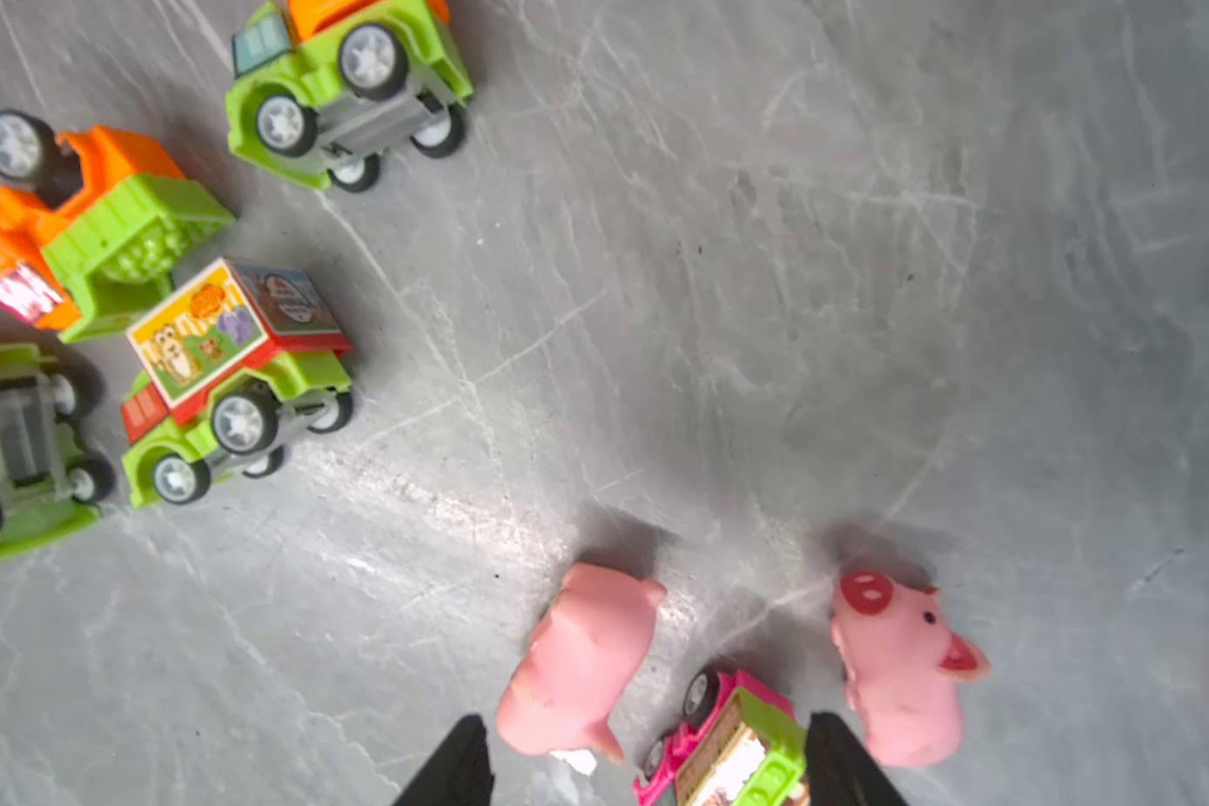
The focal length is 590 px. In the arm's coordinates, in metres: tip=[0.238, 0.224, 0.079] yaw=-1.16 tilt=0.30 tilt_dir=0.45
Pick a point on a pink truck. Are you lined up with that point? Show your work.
Pink truck: at (723, 775)
Where the gripper would land: (657, 593)
Gap right in the picture ≈ 0.016 m
Gap up in the picture ≈ -0.036 m
Picture right, in the arm's axes = (cos(yaw), sin(yaw)) = (cos(-1.16), sin(-1.16)) = (0.399, -0.917)
Picture up, in the arm's axes = (-sin(yaw), cos(yaw)) = (0.917, 0.399)
Move = gap right * picture right + gap up * picture up = 0.016 * (0.399, -0.917) + (-0.036) * (0.917, 0.399) = (-0.027, -0.029) m
Target = tip + move = (0.238, 0.224) + (-0.027, -0.029) = (0.211, 0.195) m
Length of the move = sqrt((-0.027)^2 + (-0.029)^2) = 0.040 m
Lined up (within 0.02 m)? 0.040 >= 0.02, so no
